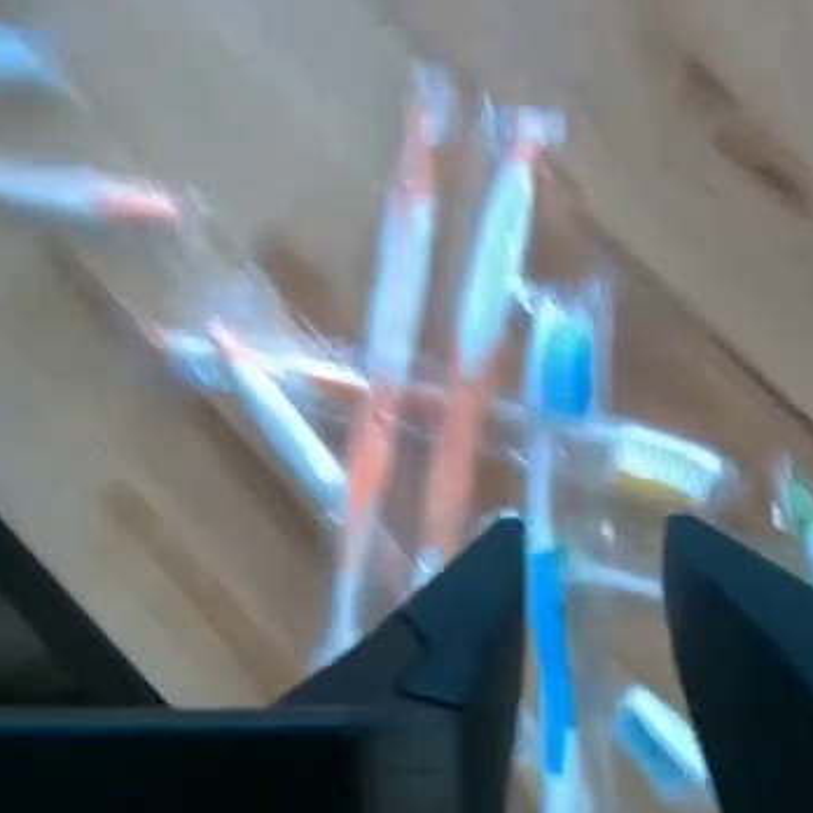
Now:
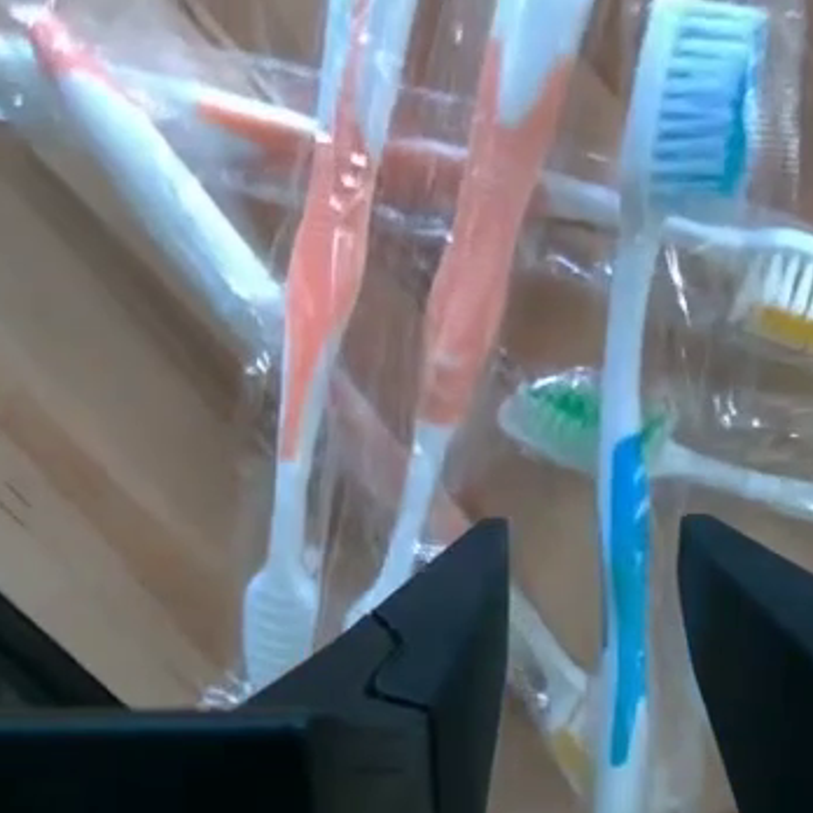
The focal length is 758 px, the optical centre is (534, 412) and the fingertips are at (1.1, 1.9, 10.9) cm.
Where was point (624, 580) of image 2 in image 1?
[548, 651]
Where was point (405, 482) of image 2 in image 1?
[413, 586]
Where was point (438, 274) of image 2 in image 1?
[431, 460]
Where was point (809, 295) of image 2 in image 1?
[646, 464]
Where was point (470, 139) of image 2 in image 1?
[447, 383]
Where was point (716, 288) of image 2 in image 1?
[589, 462]
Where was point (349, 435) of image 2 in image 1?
[381, 558]
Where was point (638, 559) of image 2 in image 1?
[558, 634]
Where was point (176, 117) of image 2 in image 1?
[288, 379]
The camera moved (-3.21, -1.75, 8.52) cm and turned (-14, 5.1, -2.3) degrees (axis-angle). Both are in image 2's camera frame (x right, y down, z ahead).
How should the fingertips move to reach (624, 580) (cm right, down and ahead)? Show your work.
In image 1: (548, 651)
Lens distortion: small
Corrected for the turn = (548, 651) rotated by (14, -5.1, 2.3) degrees = (475, 458)
Disparity in x = 475 - 624 = -149 px
Pixels from centre = 475 - 534 = -59 px
Depth = (focal length * move right - pixels from centre * move ahead) / disparity = (758 * (-3.21) - (-59) * 8.52) / (-149) = (-2433.18 - (-502.68)) / (-149) = -1930.5 / (-149) = 13.0 cm
Right of the camera = (x - centre x) * depth / focal length = (624 - 534) * 13.0 / 758 = 1.5 cm
Down from the camera = (y - centre y) * depth / focal length = (580 - 412) * 13.0 / 758 = 2.9 cm
From the fingertips = (right, down, depth) - fingertips = (1.5, 2.9, 13.0) - (1.1, 1.9, 10.9) = (0.4, 1.0, 2.1) cm
Between the fingers? no
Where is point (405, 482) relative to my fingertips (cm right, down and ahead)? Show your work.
In image 1: (413, 586)
Lens distortion: small
Corrected for the turn = (413, 586) rotated by (14, -5.1, 2.3) degrees = (343, 393)
Disparity in y = 393 - 482 = -89 px
Pixels from centre = 393 - 412 = -19 px
Depth = (focal length * move down - pixels from centre * move ahead) / disparity = (758 * (-1.75) - (-19) * 8.52) / (-89) = (-1326.5 - (-161.88)) / (-89) = -1164.62 / (-89) = 13.1 cm
Right of the camera = (x - centre x) * depth / focal length = (405 - 534) * 13.1 / 758 = -2.2 cm
Down from the camera = (y - centre y) * depth / focal length = (482 - 412) * 13.1 / 758 = 1.2 cm
From the fingertips = (right, down, depth) - fingertips = (-2.2, 1.2, 13.1) - (1.1, 1.9, 10.9) = (-3.3, -0.7, 2.2) cm
Between the fingers? no
